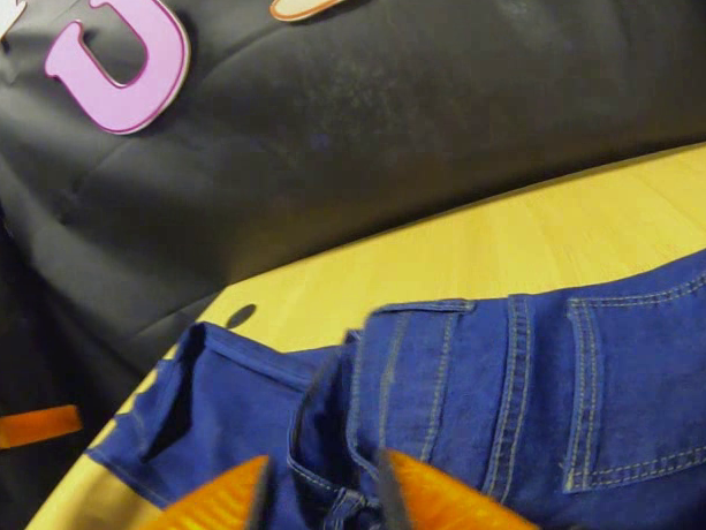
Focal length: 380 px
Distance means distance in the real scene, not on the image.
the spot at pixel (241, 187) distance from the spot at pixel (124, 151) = 8.3 in
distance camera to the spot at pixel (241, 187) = 19.1 in
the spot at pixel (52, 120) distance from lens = 17.8 in
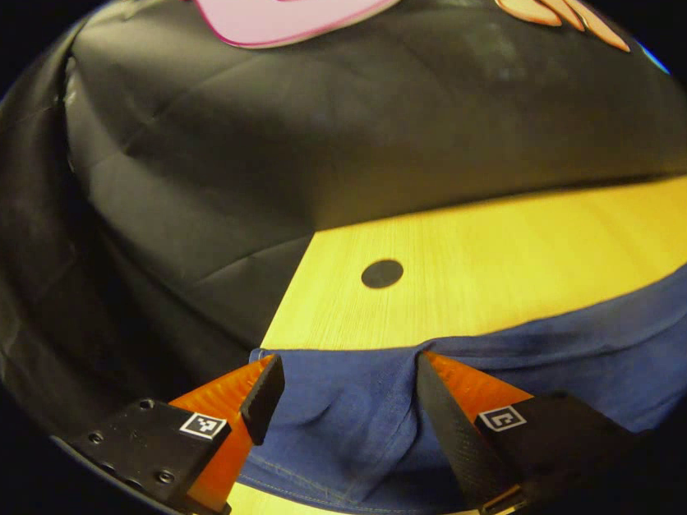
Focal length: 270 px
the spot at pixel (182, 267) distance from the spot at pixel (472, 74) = 25.0 in
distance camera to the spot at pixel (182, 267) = 19.3 in
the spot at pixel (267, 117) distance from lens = 11.7 in
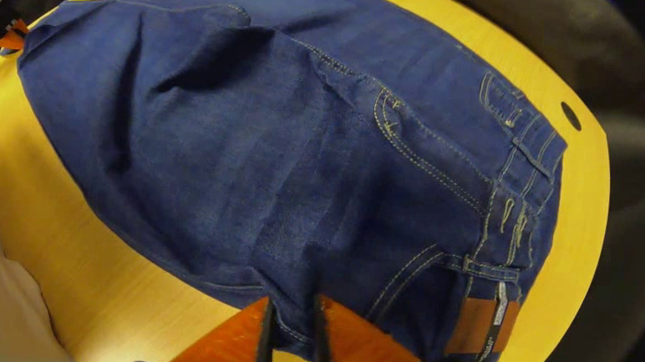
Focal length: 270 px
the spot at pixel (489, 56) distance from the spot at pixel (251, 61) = 11.6 in
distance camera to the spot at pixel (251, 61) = 7.2 in
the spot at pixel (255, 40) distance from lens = 7.4 in
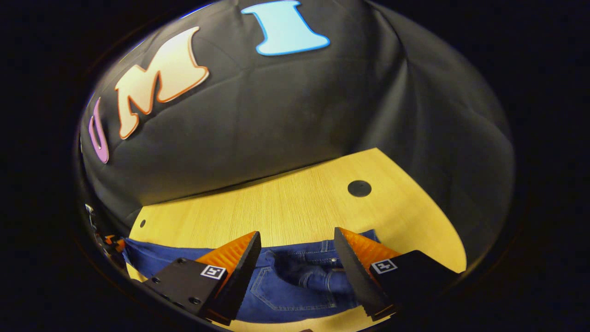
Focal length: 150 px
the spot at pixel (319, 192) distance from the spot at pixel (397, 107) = 15.7 in
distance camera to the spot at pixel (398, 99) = 13.5 in
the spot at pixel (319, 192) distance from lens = 13.2 in
